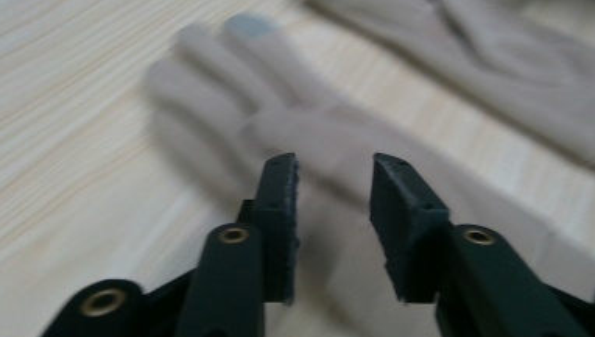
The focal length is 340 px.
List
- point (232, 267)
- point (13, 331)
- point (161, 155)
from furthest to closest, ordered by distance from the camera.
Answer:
point (161, 155), point (13, 331), point (232, 267)

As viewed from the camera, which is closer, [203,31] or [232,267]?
[232,267]

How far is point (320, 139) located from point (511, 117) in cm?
10.9

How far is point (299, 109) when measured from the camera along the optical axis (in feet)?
0.549

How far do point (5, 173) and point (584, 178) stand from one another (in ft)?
0.885

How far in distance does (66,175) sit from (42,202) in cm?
1.3

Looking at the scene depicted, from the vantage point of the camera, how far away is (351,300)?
0.133 meters

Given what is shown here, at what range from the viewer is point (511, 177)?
0.163 metres

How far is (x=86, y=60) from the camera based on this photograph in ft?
0.581

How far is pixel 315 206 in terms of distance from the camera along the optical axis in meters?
0.150

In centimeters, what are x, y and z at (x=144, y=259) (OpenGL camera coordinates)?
(-6.0, -3.6, -13.5)

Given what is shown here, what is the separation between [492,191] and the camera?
15.8cm

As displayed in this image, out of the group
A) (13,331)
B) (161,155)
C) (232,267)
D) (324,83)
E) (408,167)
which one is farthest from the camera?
(324,83)

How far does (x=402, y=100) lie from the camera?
0.180m

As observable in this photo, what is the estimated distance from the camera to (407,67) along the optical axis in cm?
19.1

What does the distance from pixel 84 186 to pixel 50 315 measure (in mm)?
50

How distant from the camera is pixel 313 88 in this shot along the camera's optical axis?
0.174m

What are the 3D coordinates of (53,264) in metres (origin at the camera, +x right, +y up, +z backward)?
(-0.093, -0.037, -0.131)

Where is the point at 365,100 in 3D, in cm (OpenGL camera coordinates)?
(3.6, 3.6, -17.8)

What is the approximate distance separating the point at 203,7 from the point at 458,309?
205 mm

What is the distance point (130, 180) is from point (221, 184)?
1.59 inches

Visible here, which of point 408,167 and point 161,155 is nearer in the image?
point 408,167

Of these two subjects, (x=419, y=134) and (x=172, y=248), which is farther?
(x=419, y=134)
